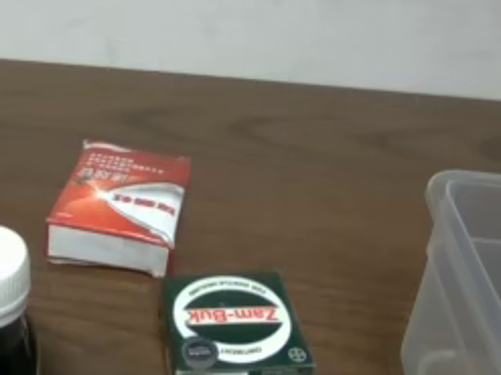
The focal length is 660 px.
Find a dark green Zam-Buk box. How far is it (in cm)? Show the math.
Position in the image: (236, 345)
Opposite edges: (170, 342), (301, 332)
Size in the image = √((301 − 170)² + (342 − 332)²) = 131 px
Real size ≈ 6.1 cm
Depth = focal length × real size / size in the image = 660 × 6.1 / 131 = 30.7 cm
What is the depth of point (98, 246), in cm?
36.0
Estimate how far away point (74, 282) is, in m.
0.361
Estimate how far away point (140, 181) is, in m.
0.386
